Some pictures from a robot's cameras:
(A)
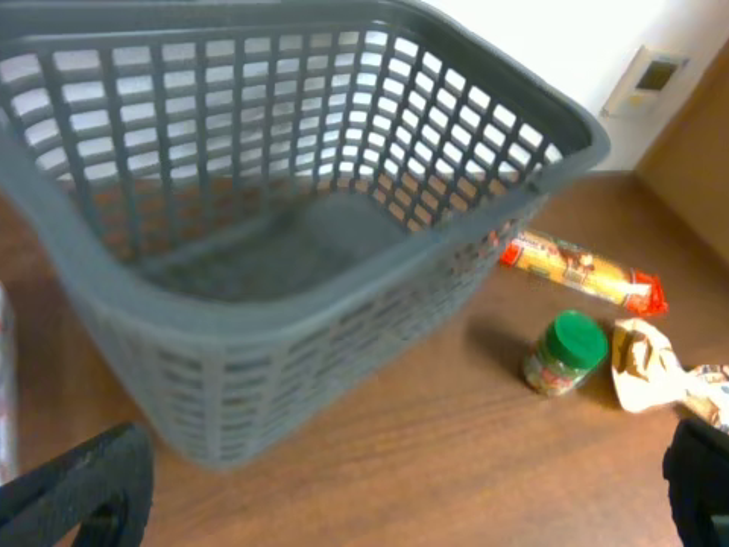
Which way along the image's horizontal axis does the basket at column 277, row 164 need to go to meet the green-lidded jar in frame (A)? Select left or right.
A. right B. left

A

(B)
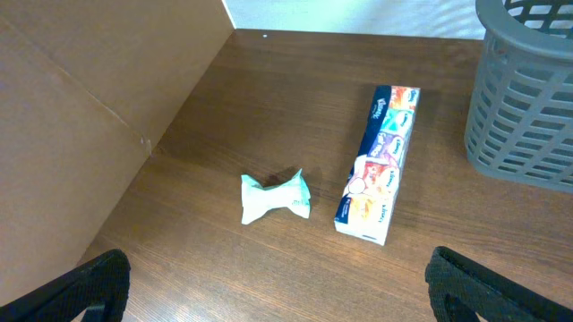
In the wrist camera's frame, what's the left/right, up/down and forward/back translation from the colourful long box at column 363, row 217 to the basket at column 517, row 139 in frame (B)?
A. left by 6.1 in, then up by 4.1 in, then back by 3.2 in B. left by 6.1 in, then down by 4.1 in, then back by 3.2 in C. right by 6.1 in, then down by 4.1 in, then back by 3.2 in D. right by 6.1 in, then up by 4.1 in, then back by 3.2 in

D

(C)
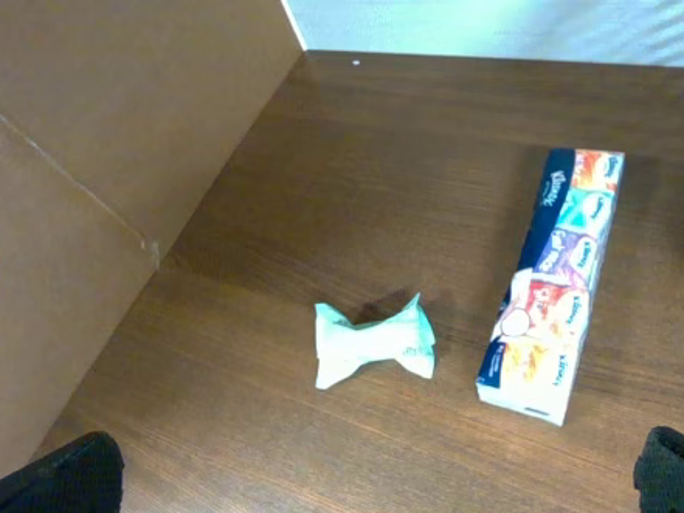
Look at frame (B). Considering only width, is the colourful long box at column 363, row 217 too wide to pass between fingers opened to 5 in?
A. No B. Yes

A

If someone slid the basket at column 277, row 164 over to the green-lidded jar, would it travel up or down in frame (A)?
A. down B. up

A

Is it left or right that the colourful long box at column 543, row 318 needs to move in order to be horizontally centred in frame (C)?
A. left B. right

A

